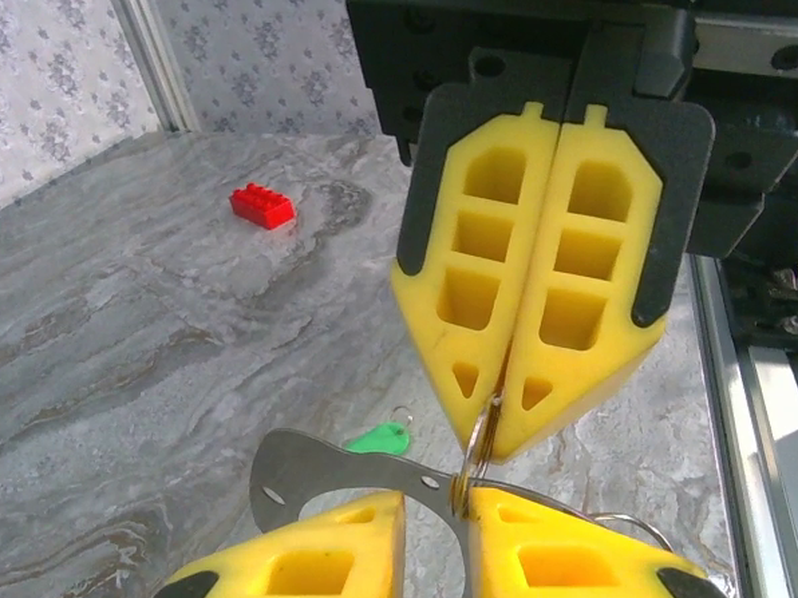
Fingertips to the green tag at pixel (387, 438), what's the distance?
0.210 metres

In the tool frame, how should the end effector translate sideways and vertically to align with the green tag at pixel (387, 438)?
left: 0.025 metres, then down: 0.117 metres

